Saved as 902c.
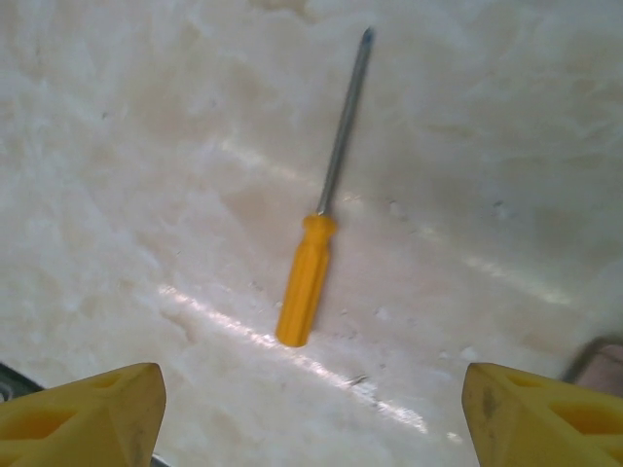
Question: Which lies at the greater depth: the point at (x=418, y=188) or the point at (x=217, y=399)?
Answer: The point at (x=217, y=399).

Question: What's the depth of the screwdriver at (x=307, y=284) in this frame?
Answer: 19.3 centimeters.

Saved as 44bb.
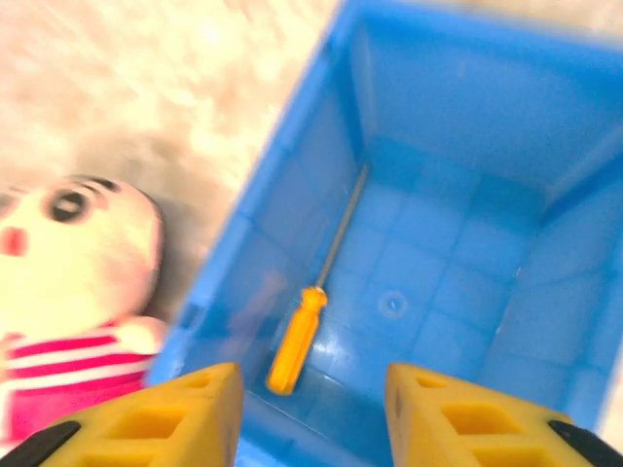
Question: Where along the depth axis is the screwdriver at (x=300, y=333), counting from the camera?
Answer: 24.4 centimeters.

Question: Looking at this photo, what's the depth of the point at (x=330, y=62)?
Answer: 18.1 centimeters.

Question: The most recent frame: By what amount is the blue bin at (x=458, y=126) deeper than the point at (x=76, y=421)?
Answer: 16.3 centimeters.

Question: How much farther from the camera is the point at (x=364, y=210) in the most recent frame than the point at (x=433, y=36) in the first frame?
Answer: 8.4 centimeters.

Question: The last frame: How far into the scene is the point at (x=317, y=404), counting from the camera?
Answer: 24.5 centimeters.

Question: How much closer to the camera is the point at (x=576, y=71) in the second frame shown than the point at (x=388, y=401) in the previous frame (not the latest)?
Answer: 4.4 centimeters.

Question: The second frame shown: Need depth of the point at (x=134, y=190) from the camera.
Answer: 24.6 centimeters.

